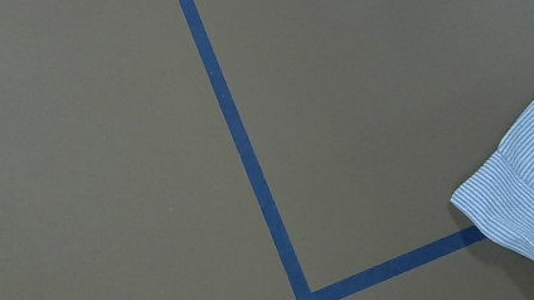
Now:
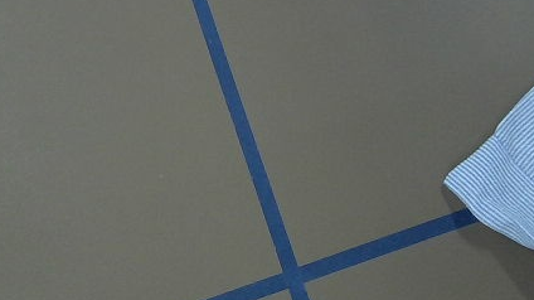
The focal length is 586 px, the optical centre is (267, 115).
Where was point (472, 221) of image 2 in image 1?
[481, 238]
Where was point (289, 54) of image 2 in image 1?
[289, 81]
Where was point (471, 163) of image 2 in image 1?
[476, 180]
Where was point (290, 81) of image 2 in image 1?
[292, 107]
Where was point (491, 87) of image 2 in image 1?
[492, 102]
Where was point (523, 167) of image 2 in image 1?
[528, 181]
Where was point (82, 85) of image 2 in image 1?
[88, 123]
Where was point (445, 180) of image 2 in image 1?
[451, 199]
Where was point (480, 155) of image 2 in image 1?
[485, 172]
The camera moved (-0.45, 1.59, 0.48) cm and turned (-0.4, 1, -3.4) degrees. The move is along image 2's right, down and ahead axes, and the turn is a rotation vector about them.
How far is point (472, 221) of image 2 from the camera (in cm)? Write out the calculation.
In image 1: (481, 238)
Lens distortion: small
Corrected for the turn = (481, 238) rotated by (0.4, -1, 3.4) degrees = (462, 245)
Shift in y = 245 - 221 = 24 px
Pixels from centre = 245 - 115 = 130 px
Depth = (focal length × move down - pixels from centre × move ahead) / shift = (586 × 1.59 - 130 × 0.48) / 24 = (931.74 - 62.4) / 24 = 869.34 / 24 = 36.2 cm
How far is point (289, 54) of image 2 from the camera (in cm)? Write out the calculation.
In image 1: (289, 81)
Lens distortion: small
Corrected for the turn = (289, 81) rotated by (0.4, -1, 3.4) degrees = (281, 78)
Shift in y = 78 - 54 = 24 px
Pixels from centre = 78 - 115 = -37 px
Depth = (focal length × move down - pixels from centre × move ahead) / shift = (586 × 1.59 - (-37) × 0.48) / 24 = (931.74 - (-17.76)) / 24 = 949.5 / 24 = 39.6 cm
